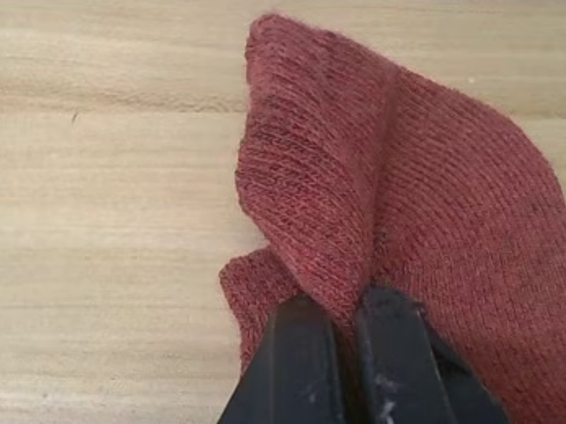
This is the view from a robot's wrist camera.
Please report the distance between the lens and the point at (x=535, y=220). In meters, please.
0.115
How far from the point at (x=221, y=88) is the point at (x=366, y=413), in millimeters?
101
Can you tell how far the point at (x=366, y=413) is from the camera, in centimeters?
6.9
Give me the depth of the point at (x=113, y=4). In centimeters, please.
16.8
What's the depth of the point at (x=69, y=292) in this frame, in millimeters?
127
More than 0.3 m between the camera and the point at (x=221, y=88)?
No
